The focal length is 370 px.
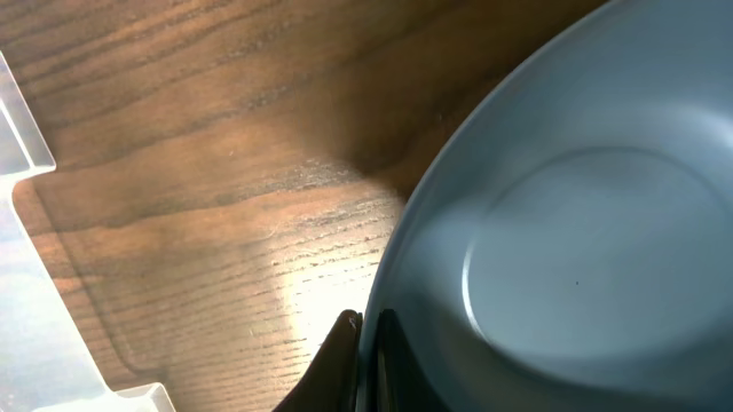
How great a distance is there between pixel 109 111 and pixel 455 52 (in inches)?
5.05

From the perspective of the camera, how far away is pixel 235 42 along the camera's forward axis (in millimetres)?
128

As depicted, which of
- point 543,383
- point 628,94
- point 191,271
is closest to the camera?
point 628,94

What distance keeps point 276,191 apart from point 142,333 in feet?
0.306

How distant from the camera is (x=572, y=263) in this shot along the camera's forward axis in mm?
125

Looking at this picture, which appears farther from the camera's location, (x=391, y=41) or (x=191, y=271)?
(x=191, y=271)

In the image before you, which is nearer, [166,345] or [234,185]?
[234,185]

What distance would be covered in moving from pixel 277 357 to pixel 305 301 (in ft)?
0.100

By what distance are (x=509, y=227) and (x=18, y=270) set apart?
0.204 metres

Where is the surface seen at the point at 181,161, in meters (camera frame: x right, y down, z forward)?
(-0.069, -0.016, 0.141)

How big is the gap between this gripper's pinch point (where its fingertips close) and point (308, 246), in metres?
0.057

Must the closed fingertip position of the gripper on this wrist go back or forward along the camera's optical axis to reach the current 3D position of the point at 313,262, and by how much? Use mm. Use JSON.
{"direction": "forward", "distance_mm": 51}

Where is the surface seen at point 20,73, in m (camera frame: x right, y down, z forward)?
(-0.130, -0.049, 0.139)

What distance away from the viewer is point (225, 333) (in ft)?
0.521

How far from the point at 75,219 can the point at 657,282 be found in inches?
8.70

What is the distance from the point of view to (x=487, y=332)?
132mm

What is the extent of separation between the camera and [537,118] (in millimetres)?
114

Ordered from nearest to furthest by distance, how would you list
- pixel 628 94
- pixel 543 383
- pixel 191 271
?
pixel 628 94 → pixel 543 383 → pixel 191 271

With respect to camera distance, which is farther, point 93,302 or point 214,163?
point 93,302

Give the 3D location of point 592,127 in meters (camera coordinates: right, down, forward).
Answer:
(0.071, -0.024, 0.114)

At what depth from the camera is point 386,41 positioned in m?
0.123

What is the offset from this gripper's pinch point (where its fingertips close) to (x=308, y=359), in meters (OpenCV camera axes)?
(-0.023, 0.031, 0.063)

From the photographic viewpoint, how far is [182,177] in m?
0.143

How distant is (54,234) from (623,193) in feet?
0.716

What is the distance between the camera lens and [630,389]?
0.128 m

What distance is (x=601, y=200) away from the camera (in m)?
0.120

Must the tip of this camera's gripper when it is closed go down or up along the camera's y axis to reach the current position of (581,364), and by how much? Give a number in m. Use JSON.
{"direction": "down", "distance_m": 0.022}
